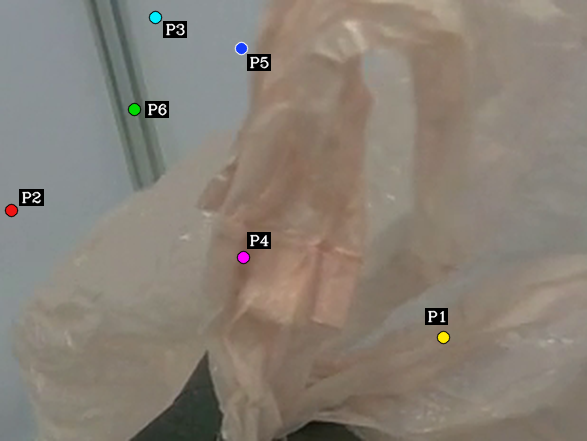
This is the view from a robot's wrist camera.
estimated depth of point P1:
3.3 inches.
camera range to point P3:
32.2 inches.
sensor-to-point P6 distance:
34.6 inches.
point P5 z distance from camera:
30.3 inches.
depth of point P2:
31.3 inches.
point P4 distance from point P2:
30.8 inches.
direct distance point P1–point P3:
30.7 inches.
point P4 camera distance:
2.5 inches.
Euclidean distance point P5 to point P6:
6.7 inches.
